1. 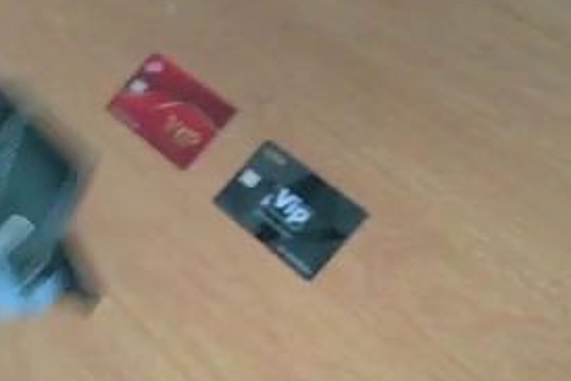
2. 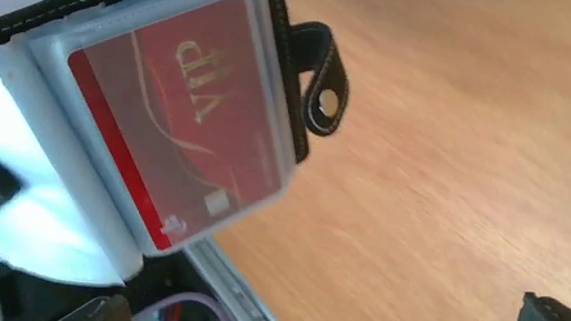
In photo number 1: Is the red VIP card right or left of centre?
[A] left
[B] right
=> A
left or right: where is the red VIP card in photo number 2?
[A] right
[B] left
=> B
